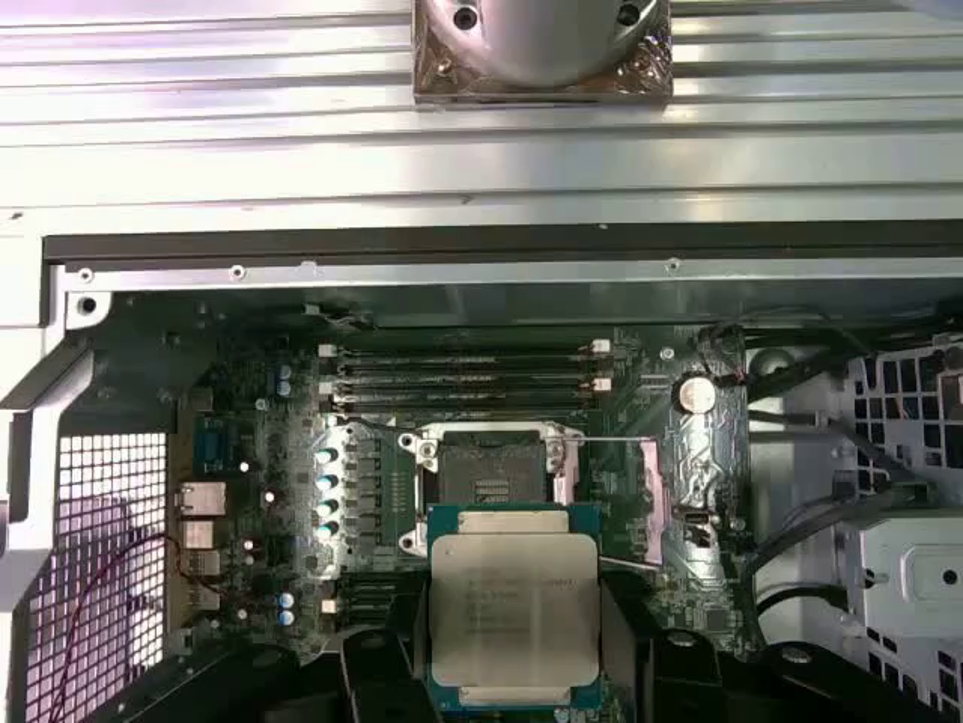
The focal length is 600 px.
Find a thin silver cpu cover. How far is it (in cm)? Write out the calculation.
Pixel: (513, 609)
Endpoints: (514, 535), (514, 689)
Size in pixels = 689 - 535 = 154 px
True size ~ 3.8 cm
Distance = focal length * true size / size in pixels = 600 * 3.8 / 154 = 14.8 cm
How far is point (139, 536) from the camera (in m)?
0.273
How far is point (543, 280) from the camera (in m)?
0.189
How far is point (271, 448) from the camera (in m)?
0.334
